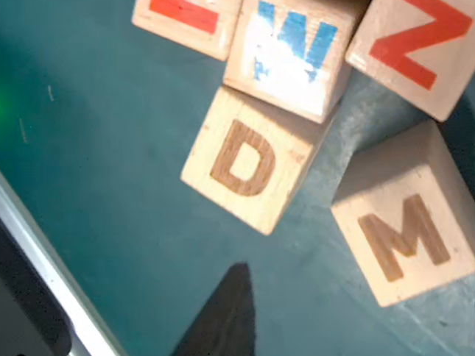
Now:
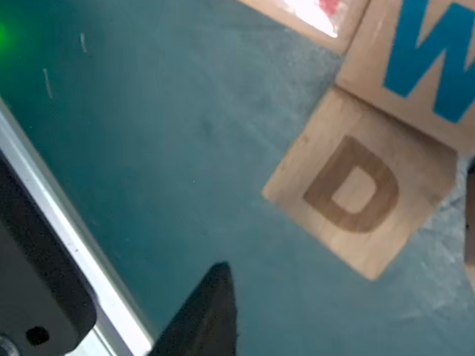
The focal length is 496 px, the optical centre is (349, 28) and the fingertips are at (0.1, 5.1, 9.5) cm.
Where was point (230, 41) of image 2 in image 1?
[164, 75]
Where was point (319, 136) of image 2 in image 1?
[215, 124]
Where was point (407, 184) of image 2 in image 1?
[280, 150]
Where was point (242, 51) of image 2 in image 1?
[174, 83]
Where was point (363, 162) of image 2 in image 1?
[248, 138]
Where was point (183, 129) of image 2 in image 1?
[133, 155]
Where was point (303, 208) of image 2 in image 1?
[211, 184]
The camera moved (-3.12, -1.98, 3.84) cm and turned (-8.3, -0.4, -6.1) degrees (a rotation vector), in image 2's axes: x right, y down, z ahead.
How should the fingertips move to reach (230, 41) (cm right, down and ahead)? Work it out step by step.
Same point in image 1: (164, 75)
Lens distortion: small
Without the rotation = (164, 75) rotated by (8.3, 0.4, 6.1) degrees = (168, -17)
Shift in x = 168 - 230 = -62 px
Pixels from centre = 168 - 349 = -181 px
Depth = (focal length · move right - pixels from centre · move ahead) / shift = (496 · (-3.12) - (-181) · 3.84) / (-62) = (-1547.52 - (-695.04)) / (-62) = -852.48 / (-62) = 13.7 cm
Right of the camera = (x - centre x) · depth / focal length = (230 - 349) · 13.7 / 496 = -3.3 cm
Down from the camera = (y - centre y) · depth / focal length = (41 - 28) · 13.7 / 496 = 0.4 cm
Offset = (right, down, depth) - fingertips = (-3.3, 0.4, 13.7) - (0.1, 5.1, 9.5) = (-3.4, -4.7, 4.2) cm
Would the fingertips close on that exact spot? no
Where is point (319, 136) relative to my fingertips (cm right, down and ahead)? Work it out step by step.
Same point in image 1: (215, 124)
Lens distortion: small
Without the rotation = (215, 124) rotated by (8.3, 0.4, 6.1) degrees = (215, 37)
Shift in x = 215 - 319 = -104 px
Pixels from centre = 215 - 349 = -134 px
Depth = (focal length · move right - pixels from centre · move ahead) / shift = (496 · (-3.12) - (-134) · 3.84) / (-104) = (-1547.52 - (-514.56)) / (-104) = -1032.96 / (-104) = 9.9 cm
Right of the camera ≈ -0.6 cm
Down from the camera ≈ 2.0 cm
Offset = (right, down, depth) - fingertips = (-0.6, 2.0, 9.9) - (0.1, 5.1, 9.5) = (-0.7, -3.1, 0.4) cm
Would the fingertips close on that exact spot? no
